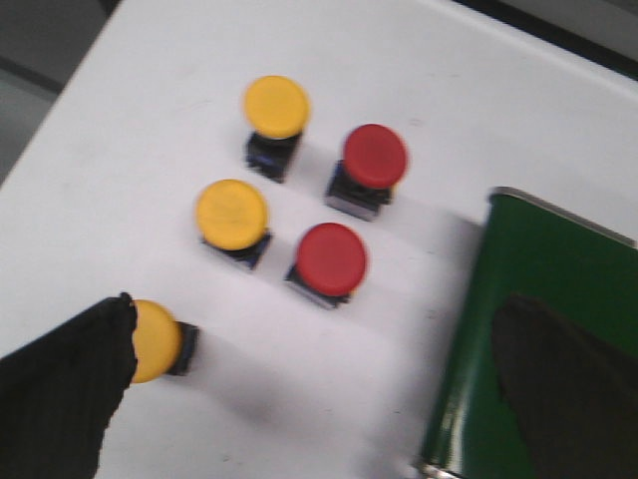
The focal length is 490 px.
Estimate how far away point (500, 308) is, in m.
0.10
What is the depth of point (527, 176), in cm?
36.1
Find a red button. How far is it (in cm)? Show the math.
Location: (331, 251)
Opposite edges: (300, 243), (363, 275)
Size in pixels = √((363 - 300)² + (275 - 243)²) = 71 px
True size ≈ 3.6 cm
Distance = focal length · true size / size in pixels = 490 · 3.6 / 71 = 24.8 cm
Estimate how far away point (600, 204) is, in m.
0.36
